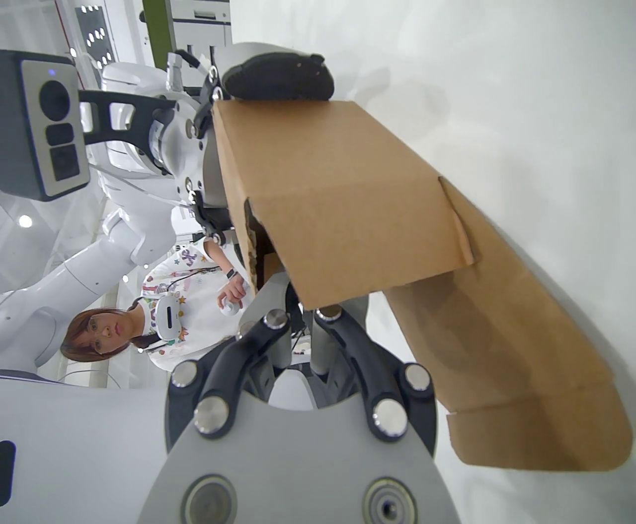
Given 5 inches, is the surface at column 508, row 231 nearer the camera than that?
yes
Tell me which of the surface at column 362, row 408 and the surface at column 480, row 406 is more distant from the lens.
surface at column 480, row 406
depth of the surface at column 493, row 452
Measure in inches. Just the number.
3.4
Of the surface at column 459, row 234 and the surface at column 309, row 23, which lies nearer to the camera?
surface at column 459, row 234
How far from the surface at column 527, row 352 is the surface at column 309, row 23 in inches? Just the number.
8.9
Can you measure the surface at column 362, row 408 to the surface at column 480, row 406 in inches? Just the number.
2.8
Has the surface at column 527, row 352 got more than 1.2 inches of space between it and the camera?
yes
